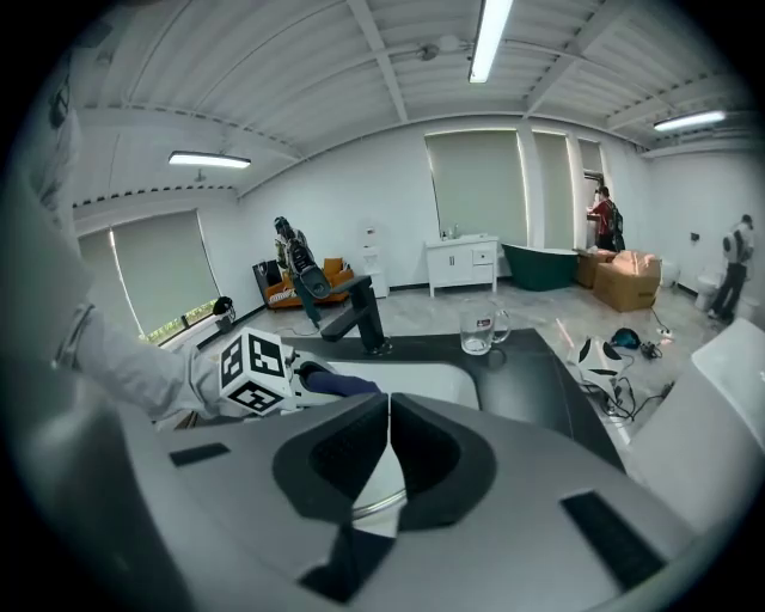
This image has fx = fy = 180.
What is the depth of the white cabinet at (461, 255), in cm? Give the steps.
Real span ≈ 63.3 cm
Opposite edges: (460, 238), (465, 285)
Apparent span = √((465 - 460)² + (285 - 238)²) = 47 px
Depth = focal length × real span / apparent span = 180 × 63.3 / 47 = 242.4 cm
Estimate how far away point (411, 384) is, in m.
0.371
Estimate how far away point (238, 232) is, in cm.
301.6
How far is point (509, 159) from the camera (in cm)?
197.1
